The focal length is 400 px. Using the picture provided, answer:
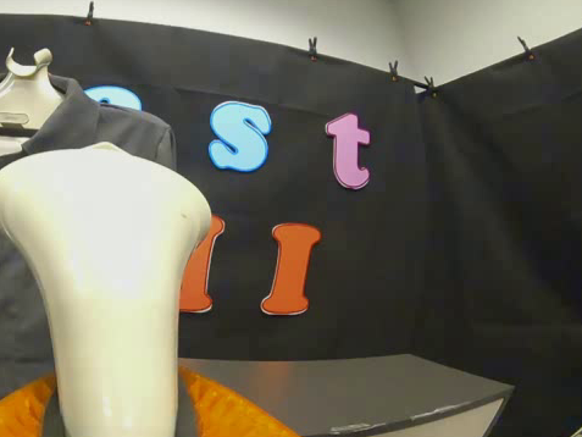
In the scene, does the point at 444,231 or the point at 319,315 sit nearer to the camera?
the point at 319,315

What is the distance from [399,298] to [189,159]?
2.963 feet

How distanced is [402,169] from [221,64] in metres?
0.778

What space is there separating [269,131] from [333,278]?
56.9 cm

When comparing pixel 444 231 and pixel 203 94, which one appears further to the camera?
pixel 444 231

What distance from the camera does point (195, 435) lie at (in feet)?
0.307

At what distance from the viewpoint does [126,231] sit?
0.118m

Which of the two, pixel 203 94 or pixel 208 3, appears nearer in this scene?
pixel 203 94

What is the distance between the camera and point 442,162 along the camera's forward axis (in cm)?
150.7

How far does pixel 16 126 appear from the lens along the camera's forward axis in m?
0.391

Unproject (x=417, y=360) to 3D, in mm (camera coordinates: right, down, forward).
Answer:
(286, 314, 744)

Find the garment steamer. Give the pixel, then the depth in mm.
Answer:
[107,302], 104 mm

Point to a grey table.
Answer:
(370, 398)

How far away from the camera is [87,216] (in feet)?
0.371

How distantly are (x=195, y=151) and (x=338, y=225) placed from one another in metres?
0.526

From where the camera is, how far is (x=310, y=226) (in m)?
1.265

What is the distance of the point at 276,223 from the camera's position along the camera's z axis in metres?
1.218

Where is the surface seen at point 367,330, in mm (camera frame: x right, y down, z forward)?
(289, 420, 1315)

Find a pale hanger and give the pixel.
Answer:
(15, 101)

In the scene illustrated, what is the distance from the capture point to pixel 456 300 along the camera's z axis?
1338mm
